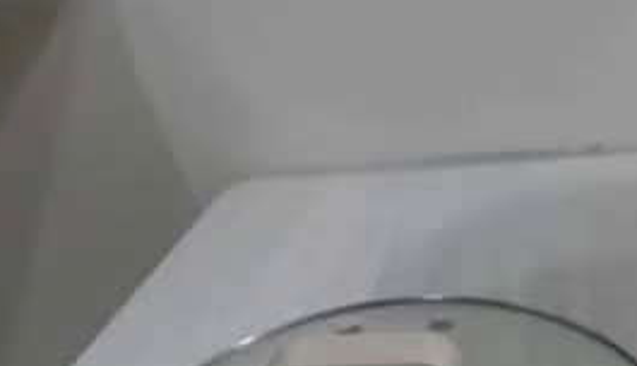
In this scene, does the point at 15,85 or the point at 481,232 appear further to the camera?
the point at 15,85

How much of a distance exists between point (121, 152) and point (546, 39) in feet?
1.291

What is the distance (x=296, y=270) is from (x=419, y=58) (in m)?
0.218

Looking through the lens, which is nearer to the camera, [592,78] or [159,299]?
[159,299]

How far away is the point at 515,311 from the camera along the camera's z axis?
1.471ft

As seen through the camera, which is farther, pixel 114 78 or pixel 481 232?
pixel 114 78

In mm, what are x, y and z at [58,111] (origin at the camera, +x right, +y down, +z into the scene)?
(-227, -62, 755)

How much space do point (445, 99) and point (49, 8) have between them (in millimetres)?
345

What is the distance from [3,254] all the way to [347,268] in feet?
1.398

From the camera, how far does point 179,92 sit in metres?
0.723

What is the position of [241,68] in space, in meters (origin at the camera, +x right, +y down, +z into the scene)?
(-0.062, -0.097, 0.702)

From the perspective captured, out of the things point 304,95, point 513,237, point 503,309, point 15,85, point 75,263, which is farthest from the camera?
point 75,263

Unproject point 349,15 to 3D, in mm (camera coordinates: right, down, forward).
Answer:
(28, -137, 662)

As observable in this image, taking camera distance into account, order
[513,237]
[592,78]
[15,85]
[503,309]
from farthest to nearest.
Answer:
[15,85] > [592,78] > [513,237] > [503,309]

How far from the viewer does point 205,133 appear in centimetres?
73.2

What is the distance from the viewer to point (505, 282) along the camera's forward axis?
489mm

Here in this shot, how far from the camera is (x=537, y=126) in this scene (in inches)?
25.91

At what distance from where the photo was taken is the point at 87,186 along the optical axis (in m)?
0.778

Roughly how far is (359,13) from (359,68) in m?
0.046

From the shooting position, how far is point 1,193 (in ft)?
2.621

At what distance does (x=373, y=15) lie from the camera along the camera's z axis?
657mm

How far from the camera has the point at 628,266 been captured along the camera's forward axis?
0.478 metres

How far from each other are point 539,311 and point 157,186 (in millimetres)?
426
